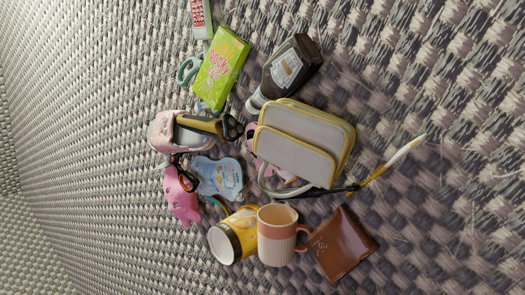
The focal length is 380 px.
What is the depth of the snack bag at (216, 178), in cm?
92.5
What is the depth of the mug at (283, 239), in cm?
78.4
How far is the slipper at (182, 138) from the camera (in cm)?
95.1
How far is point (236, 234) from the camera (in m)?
0.801
